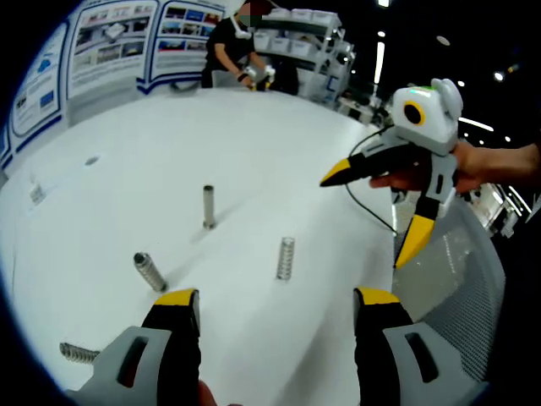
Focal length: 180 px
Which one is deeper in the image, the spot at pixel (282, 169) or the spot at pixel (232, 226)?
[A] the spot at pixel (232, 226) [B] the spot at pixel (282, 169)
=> B
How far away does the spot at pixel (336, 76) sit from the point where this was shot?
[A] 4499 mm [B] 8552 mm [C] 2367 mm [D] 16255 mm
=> C
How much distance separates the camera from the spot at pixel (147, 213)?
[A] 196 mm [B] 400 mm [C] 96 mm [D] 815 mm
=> A
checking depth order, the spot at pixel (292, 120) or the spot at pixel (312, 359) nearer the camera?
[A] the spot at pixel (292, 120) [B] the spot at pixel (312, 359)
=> B
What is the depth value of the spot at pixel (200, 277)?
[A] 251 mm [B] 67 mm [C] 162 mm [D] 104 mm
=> C
